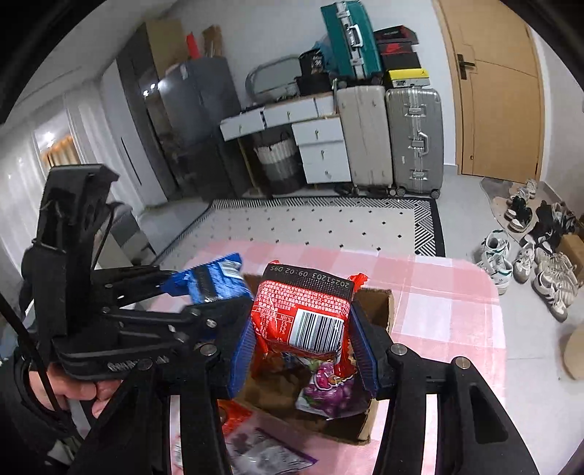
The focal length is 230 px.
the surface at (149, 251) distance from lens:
1.6 m
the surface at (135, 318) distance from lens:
0.1 m
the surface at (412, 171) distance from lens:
1.3 m
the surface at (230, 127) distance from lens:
1.5 m
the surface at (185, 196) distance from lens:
2.5 m
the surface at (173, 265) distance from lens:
1.4 m
